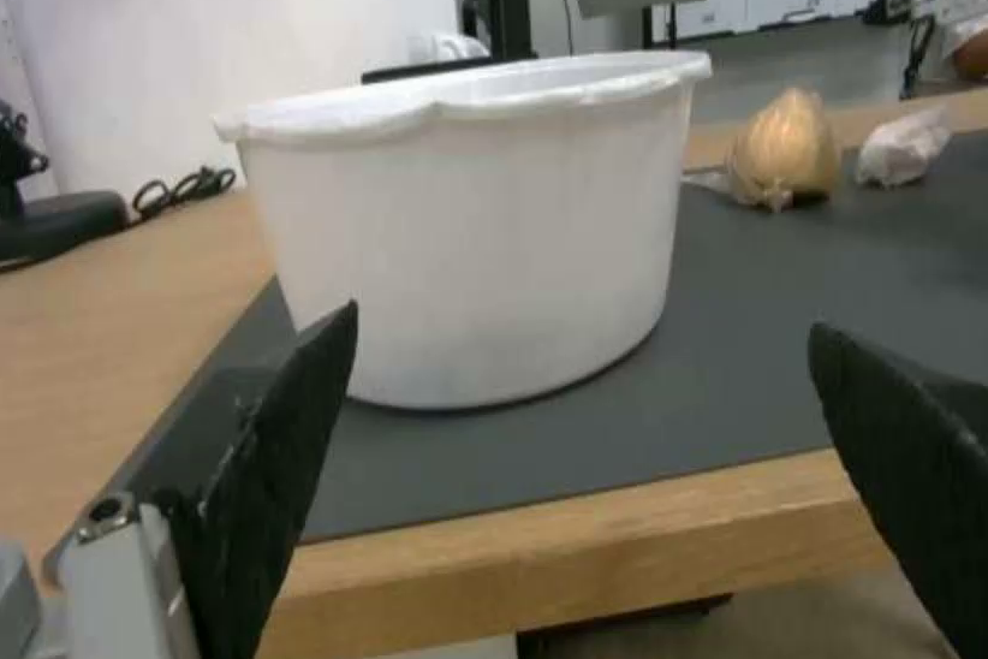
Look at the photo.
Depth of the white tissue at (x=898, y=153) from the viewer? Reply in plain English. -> 42.8 centimeters.
